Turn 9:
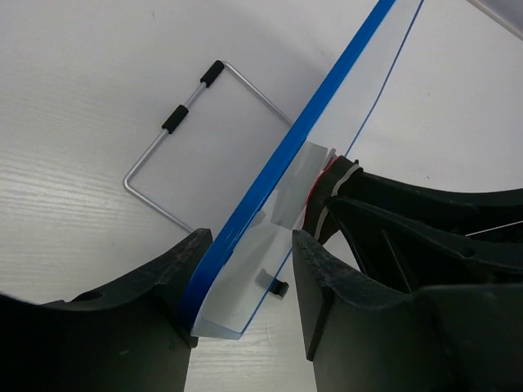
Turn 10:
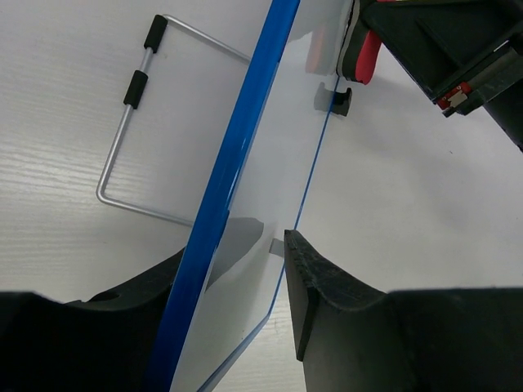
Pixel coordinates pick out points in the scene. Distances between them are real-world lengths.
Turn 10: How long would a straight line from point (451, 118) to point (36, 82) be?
0.417 meters.

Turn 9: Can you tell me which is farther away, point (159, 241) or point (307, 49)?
Point (307, 49).

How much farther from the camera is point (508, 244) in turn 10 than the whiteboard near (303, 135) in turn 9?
0.316 meters.

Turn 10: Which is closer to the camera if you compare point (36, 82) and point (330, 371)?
Point (330, 371).

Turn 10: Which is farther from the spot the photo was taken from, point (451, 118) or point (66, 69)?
Point (451, 118).

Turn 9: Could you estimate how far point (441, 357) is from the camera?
0.033 meters.

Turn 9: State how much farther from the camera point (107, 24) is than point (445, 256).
0.083 meters.

